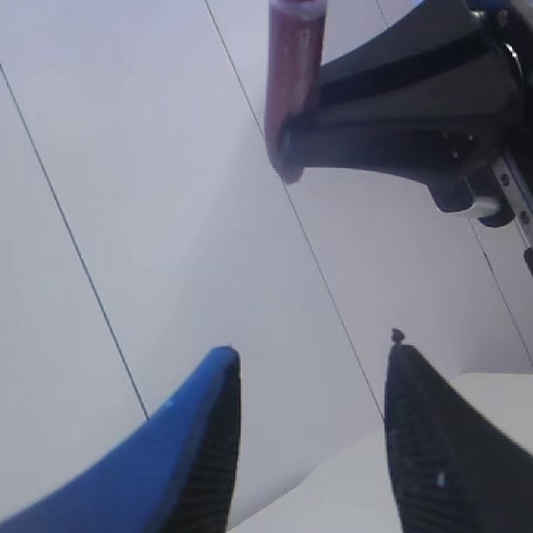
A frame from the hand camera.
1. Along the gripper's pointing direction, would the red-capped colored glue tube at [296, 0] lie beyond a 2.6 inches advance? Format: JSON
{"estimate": false}
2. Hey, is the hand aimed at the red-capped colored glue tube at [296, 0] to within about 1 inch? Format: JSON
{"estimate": false}
